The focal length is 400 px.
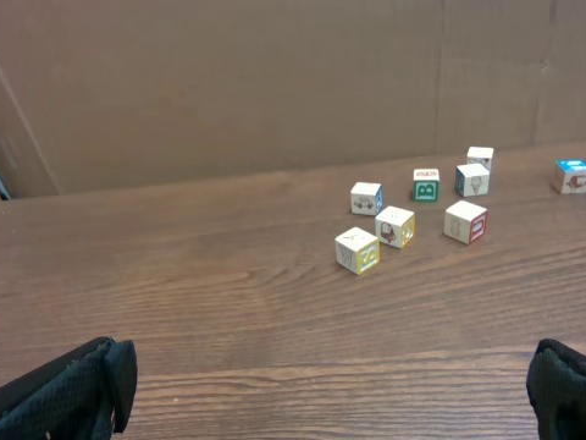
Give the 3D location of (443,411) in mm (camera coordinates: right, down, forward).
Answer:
(97, 123, 248)

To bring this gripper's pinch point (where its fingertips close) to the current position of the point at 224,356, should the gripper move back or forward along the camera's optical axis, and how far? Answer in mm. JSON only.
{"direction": "forward", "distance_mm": 222}

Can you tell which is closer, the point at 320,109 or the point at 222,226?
the point at 222,226

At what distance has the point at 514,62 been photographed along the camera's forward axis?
0.525 meters

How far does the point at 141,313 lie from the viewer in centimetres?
37.7

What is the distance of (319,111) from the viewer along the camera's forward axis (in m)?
0.589

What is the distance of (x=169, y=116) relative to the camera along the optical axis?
62.1cm

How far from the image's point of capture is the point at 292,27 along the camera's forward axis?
0.535m

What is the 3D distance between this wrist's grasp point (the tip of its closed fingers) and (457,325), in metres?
0.251

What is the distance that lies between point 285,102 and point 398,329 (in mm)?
391

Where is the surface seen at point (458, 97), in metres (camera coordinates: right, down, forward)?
(0.237, -0.176, 0.554)

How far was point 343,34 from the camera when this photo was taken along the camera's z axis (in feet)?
1.741

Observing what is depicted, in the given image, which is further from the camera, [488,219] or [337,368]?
[488,219]

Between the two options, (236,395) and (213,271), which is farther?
(213,271)

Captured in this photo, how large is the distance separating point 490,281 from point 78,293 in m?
0.404

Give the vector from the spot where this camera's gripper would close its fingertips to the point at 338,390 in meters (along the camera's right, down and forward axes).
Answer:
(0.027, 0.085, 0.179)

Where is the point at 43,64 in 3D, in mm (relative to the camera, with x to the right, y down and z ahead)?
(-365, -228, 600)

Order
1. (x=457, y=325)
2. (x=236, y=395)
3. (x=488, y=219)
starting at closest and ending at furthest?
1. (x=236, y=395)
2. (x=457, y=325)
3. (x=488, y=219)

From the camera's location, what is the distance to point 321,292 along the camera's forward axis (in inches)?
14.33

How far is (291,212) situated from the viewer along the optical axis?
19.88 inches

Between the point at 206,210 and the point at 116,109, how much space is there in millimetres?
236

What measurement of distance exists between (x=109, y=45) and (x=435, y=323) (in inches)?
22.21

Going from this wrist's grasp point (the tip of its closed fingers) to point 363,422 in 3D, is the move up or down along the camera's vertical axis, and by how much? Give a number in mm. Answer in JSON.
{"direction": "down", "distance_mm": 96}

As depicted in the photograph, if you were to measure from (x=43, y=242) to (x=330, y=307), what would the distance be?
0.401m

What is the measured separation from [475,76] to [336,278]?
369 mm

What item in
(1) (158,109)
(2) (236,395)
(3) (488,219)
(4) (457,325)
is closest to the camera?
(2) (236,395)

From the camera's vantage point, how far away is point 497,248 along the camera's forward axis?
1.248ft
